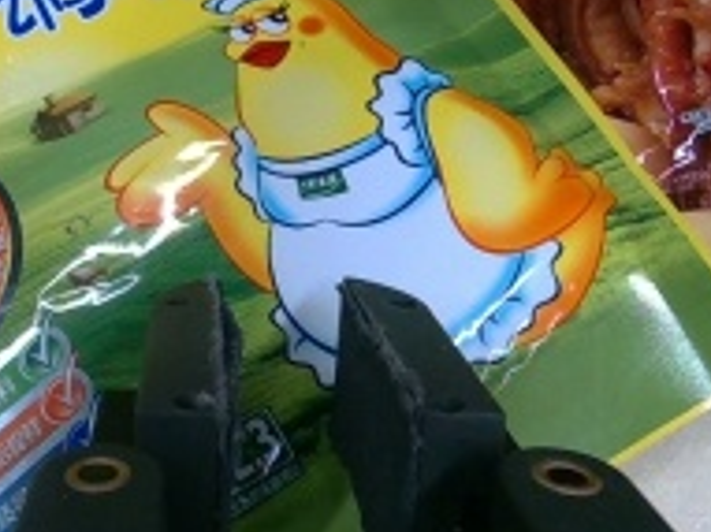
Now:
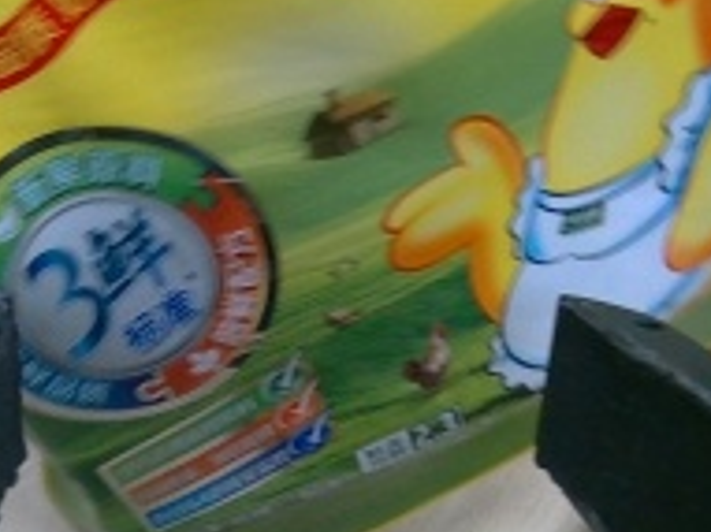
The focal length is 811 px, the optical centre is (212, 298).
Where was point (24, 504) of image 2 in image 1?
hidden
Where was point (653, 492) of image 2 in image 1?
on the gripper
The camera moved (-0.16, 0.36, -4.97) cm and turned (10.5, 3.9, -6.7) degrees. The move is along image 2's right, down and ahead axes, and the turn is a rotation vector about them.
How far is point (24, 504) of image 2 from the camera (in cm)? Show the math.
Match in image 1: hidden, so can't triangulate
Depth by eye ≈ 17.0 cm
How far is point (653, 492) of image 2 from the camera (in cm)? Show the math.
Match in image 1: it moves with the camera, so can't triangulate
Depth by eye ≈ 8.2 cm
